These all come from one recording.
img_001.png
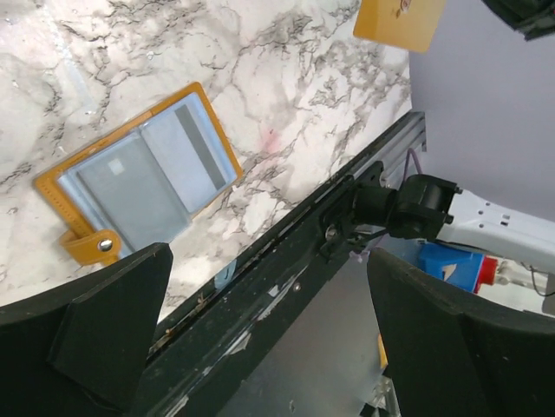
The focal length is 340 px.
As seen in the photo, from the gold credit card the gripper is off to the left.
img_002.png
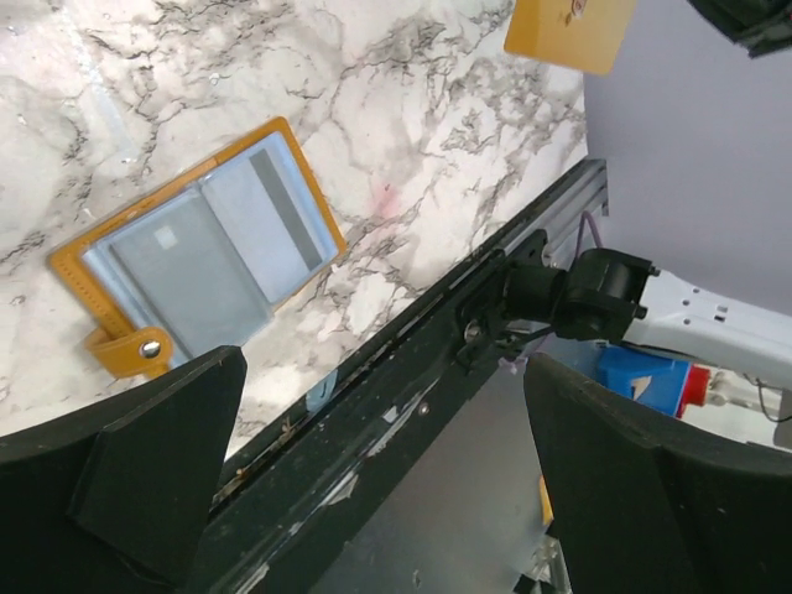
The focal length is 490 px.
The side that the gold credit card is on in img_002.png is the right.
